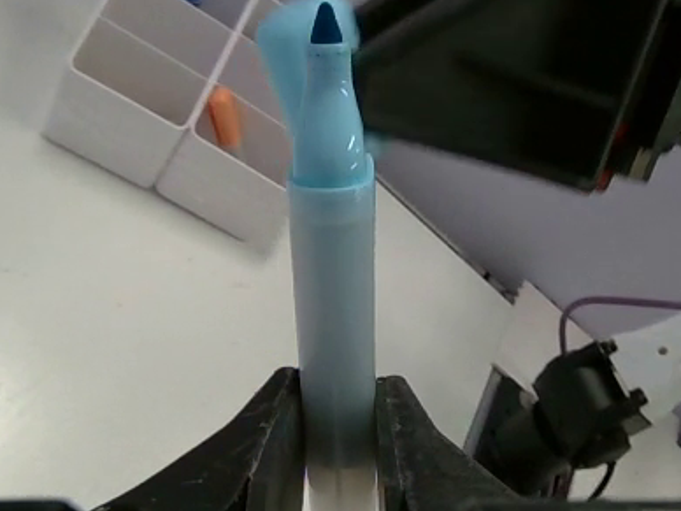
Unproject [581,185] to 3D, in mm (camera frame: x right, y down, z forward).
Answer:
(67, -19, 191)

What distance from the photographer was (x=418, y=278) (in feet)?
2.40

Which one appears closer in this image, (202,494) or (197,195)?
(202,494)

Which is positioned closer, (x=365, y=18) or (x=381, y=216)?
(x=365, y=18)

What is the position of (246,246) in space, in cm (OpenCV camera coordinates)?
(-8.1, -0.7, 60.4)

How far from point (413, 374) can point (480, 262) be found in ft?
0.95

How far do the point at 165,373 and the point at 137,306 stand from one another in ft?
0.18

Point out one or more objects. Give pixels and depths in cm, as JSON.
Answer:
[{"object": "divided tray", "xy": [136, 100], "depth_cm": 57.3}, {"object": "light-blue highlighter", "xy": [327, 302], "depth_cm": 12.0}]

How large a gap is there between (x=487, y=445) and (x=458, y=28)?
497mm

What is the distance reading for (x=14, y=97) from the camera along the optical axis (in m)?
0.56

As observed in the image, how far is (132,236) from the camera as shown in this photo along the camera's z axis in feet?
1.76

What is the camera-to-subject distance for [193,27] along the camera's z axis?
1.905 ft

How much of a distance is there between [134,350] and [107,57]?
0.773 ft

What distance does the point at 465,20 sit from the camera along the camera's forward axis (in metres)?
0.17

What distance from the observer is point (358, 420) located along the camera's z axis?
130 millimetres

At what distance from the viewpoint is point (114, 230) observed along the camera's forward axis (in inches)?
20.79

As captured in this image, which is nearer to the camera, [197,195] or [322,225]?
[322,225]

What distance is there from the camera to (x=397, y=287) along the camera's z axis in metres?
0.70
